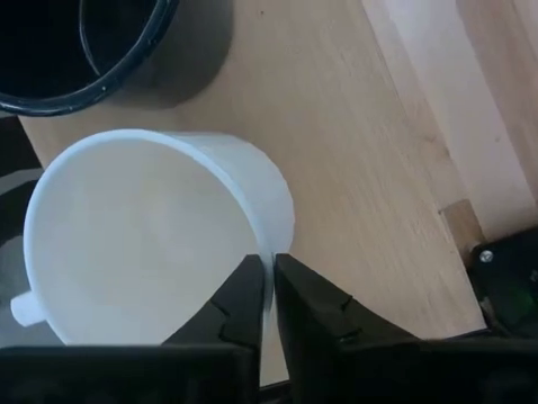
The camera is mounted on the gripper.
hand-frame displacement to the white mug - Left by 4 cm; up by 1 cm; forward by 4 cm.
